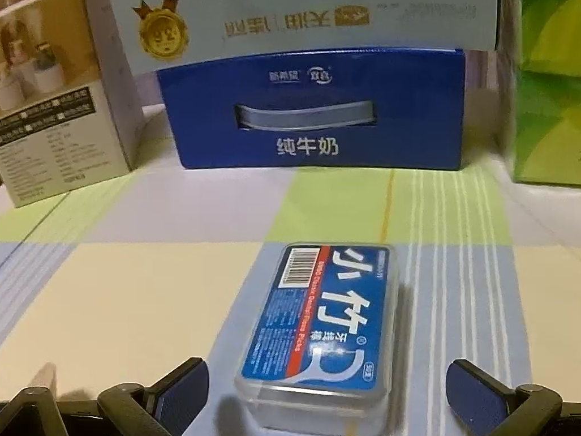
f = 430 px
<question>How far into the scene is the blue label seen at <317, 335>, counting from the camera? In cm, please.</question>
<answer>I'd estimate 15.3 cm.</answer>
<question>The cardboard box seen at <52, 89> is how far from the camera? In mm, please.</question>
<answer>I'd say 273 mm.</answer>
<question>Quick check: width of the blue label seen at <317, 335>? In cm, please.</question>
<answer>About 4.6 cm.</answer>
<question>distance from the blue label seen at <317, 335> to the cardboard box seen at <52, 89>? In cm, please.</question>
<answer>The distance is about 30.3 cm.</answer>
